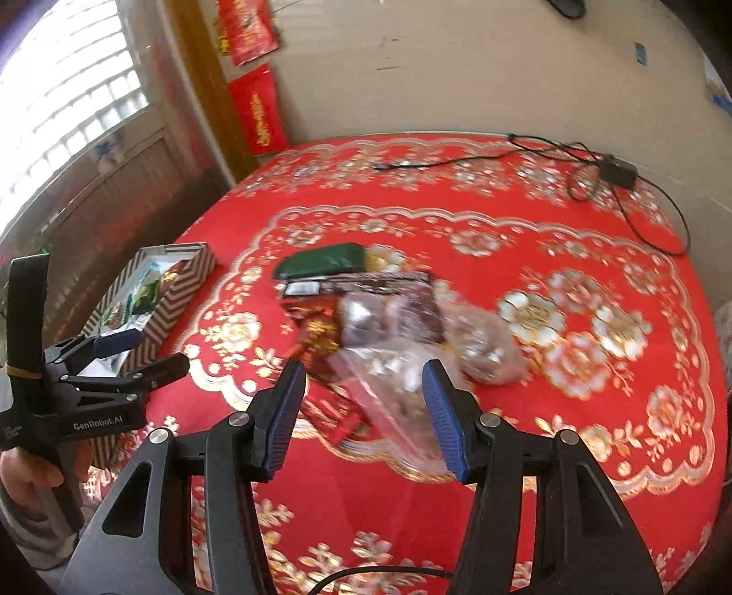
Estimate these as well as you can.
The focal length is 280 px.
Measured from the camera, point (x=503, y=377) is 16.3 centimeters away.
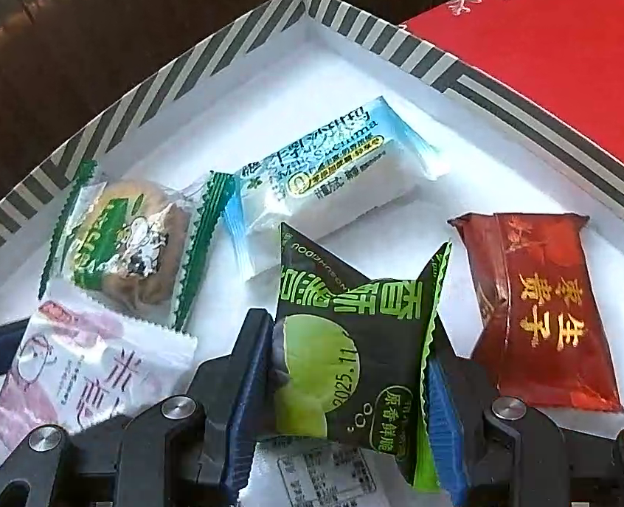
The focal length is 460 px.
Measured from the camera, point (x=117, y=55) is 33.6 centimeters away.
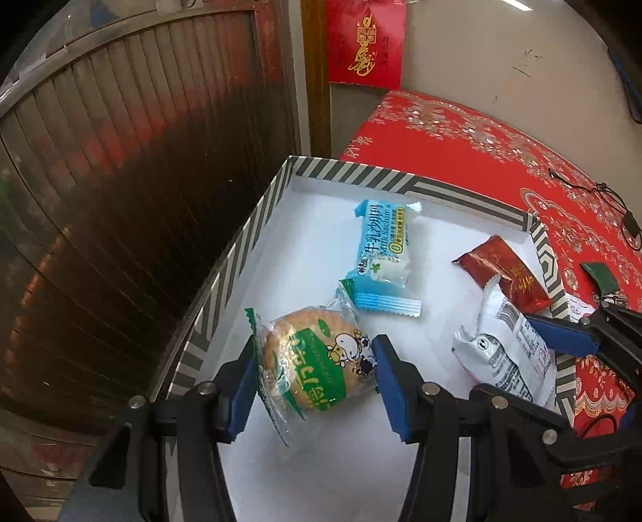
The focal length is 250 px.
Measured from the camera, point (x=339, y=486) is 9.3 centimeters away.
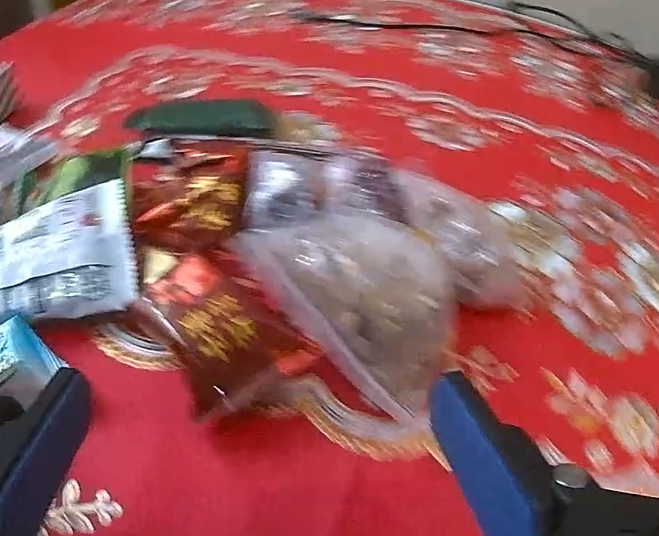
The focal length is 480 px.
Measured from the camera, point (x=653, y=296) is 22.5 centimeters away.
